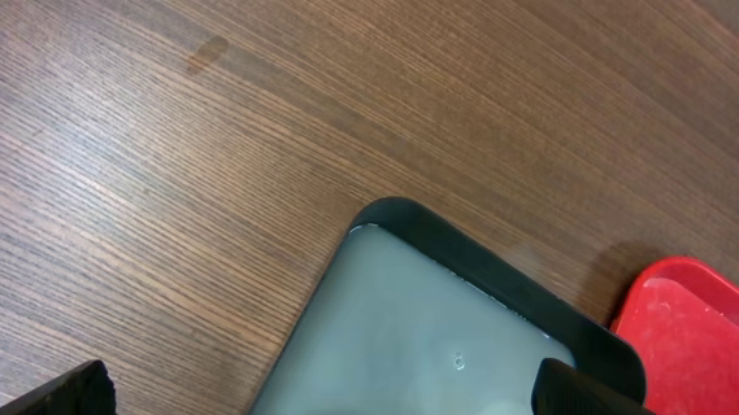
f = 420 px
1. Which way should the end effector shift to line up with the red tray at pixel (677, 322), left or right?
Right
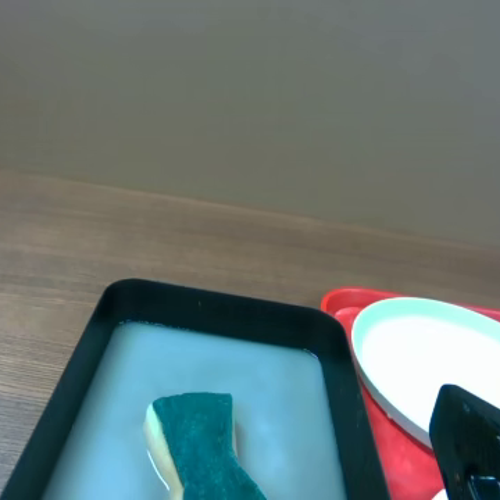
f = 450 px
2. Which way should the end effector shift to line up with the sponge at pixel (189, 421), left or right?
Left
